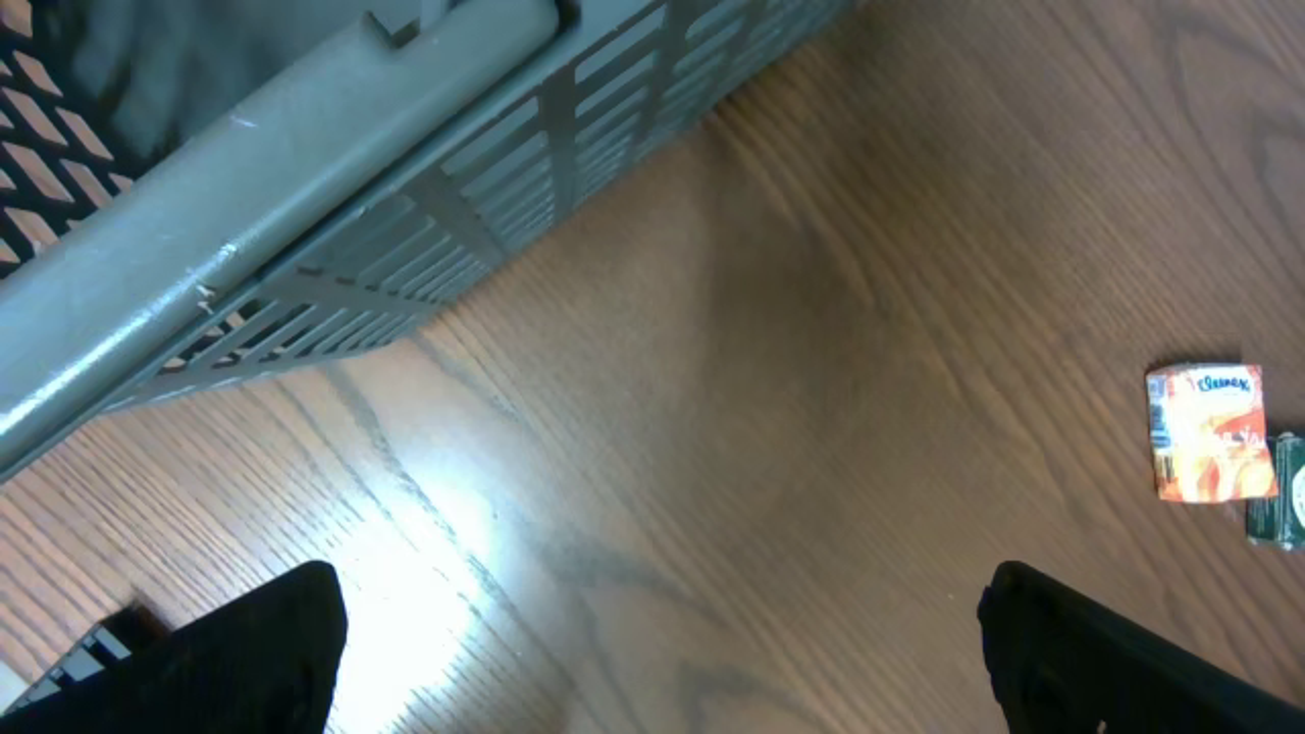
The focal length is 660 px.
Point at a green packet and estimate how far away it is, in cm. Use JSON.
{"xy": [1275, 529], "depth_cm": 37.1}
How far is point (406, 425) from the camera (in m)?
0.345
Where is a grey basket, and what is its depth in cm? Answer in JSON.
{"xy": [414, 151], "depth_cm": 12.4}
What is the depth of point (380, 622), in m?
0.342
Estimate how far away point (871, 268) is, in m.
0.369
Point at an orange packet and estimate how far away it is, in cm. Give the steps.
Position in the image: (1208, 396)
Edge pixels: (1202, 366), (1218, 500)
Apparent size = √((1218 - 1202)² + (500 - 366)²) = 135 px
Actual size ≈ 7.3 cm
Depth = focal length × actual size / apparent size = 660 × 7.3 / 135 = 35.7 cm
